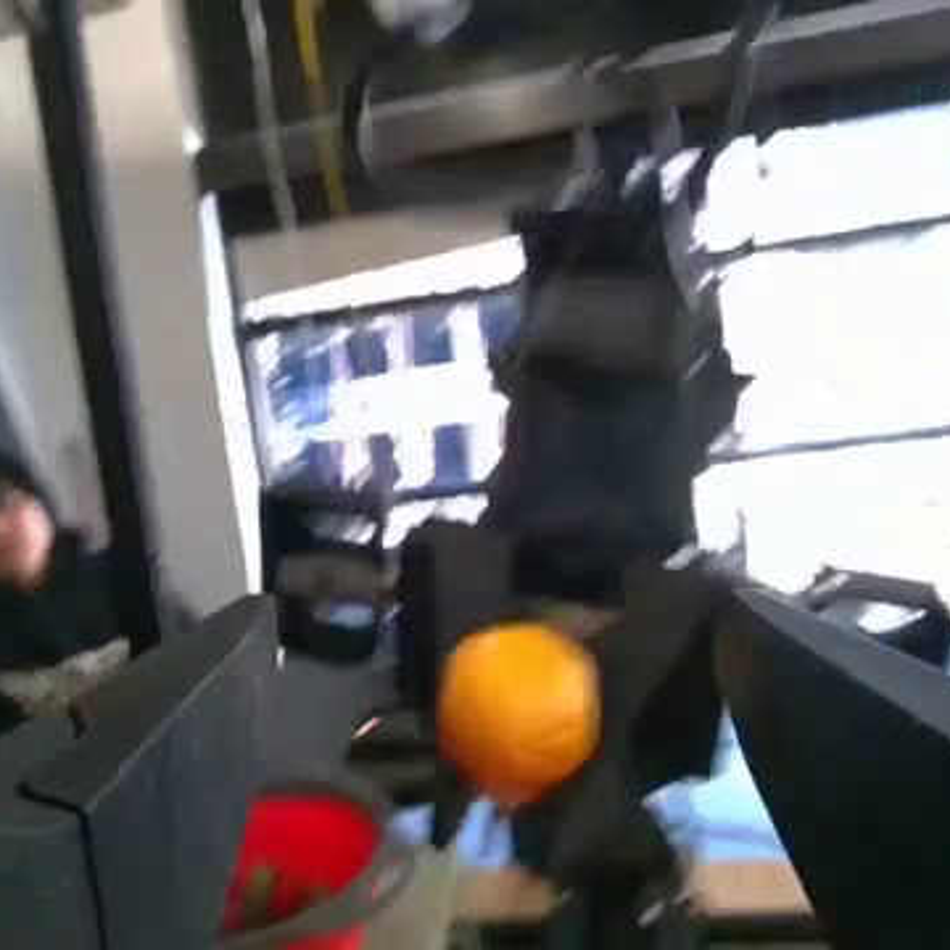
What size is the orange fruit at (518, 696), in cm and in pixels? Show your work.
Real span ≈ 3.4 cm
Edge pixels: (518, 621), (518, 808)
Span in pixels = 808 - 621 = 187 px
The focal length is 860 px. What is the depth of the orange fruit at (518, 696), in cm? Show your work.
Distance = focal length · real span / span in pixels = 860 · 3.4 / 187 = 15.6 cm
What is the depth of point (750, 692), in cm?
9.7
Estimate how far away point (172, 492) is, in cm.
358.7
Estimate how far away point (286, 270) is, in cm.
368.1
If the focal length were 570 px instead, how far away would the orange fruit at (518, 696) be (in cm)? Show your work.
Distance = focal length · real span / span in pixels = 570 · 3.4 / 187 = 10.4 cm
